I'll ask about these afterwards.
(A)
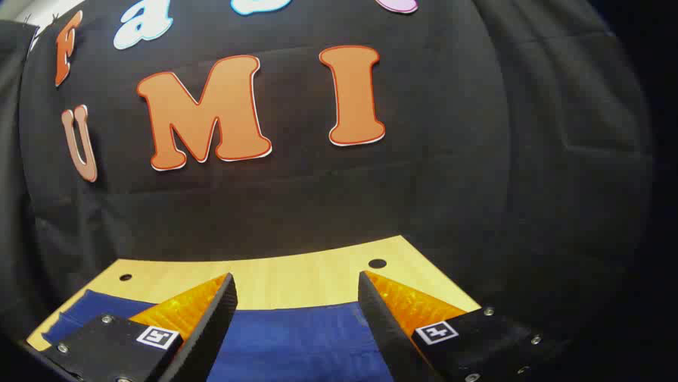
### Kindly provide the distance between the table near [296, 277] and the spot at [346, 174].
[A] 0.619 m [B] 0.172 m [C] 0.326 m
C

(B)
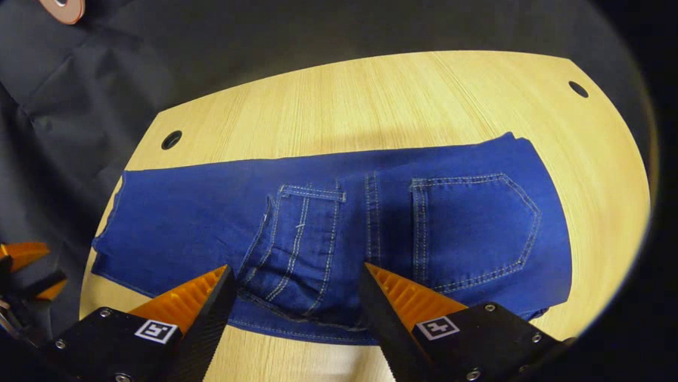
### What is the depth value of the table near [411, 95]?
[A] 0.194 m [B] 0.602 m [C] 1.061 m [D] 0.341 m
D

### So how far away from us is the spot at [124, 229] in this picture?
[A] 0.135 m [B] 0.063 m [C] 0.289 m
C

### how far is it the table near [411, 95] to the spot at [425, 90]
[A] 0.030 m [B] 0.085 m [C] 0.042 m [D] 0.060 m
A

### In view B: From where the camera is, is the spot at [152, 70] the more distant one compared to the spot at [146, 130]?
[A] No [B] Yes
A

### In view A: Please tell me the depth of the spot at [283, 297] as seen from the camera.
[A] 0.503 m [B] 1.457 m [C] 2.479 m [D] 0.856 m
A

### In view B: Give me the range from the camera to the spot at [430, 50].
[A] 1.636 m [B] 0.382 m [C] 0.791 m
B

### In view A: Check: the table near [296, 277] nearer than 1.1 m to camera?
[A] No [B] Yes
B

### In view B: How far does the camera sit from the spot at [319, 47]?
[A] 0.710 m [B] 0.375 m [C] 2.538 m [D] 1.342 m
B

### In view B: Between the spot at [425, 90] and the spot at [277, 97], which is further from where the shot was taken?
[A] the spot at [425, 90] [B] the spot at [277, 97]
B

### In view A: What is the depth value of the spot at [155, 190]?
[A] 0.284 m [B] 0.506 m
B

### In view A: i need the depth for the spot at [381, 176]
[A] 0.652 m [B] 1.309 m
A

